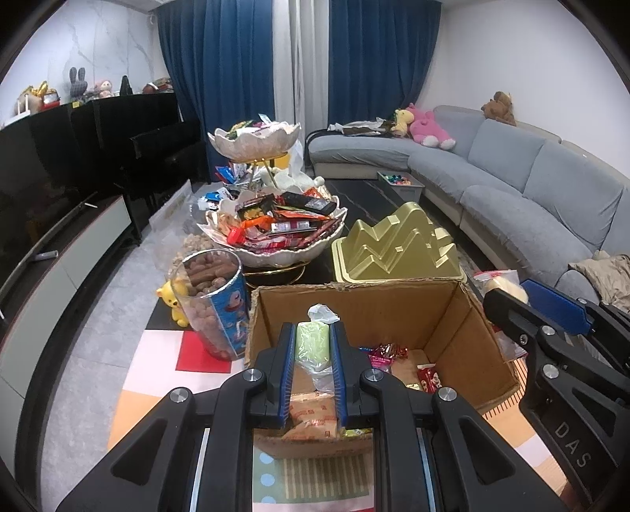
- Where in the image can you see a pale-green wrapped snack?
- 313,347
- Is the surface at 386,397 farther from the camera than the open cardboard box at pixel 464,312, or is it the other way around?
- The open cardboard box at pixel 464,312.
